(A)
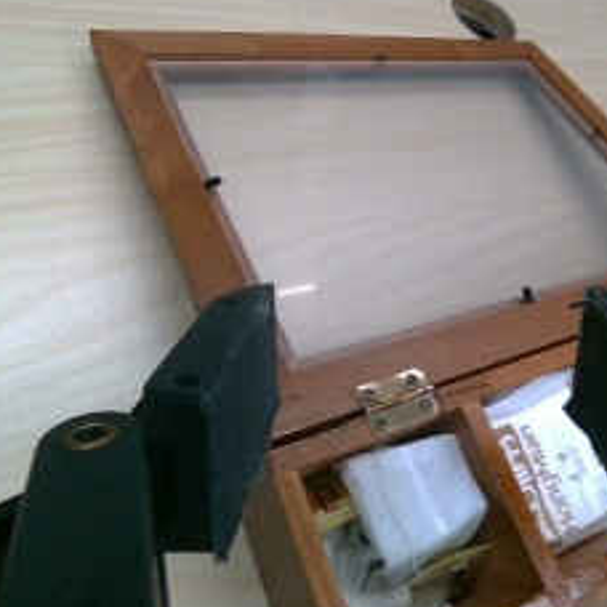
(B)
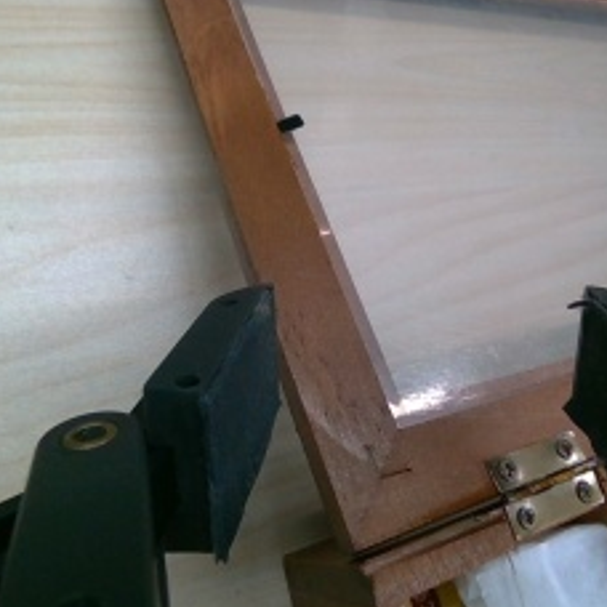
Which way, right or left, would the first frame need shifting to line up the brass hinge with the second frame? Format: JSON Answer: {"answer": "right"}
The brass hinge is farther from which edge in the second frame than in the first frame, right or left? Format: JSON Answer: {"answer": "left"}
